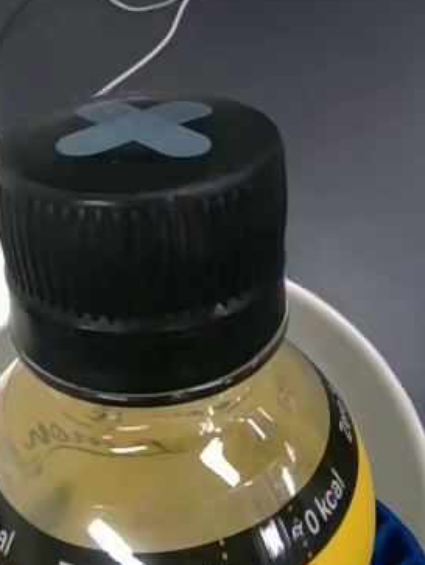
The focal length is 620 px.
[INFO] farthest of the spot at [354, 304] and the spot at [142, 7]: spot at [142, 7]
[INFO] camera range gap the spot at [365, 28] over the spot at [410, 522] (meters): 1.21
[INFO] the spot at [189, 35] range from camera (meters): 1.44
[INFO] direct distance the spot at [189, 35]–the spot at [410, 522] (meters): 1.38
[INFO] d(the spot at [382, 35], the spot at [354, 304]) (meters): 0.66
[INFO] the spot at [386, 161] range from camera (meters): 1.35
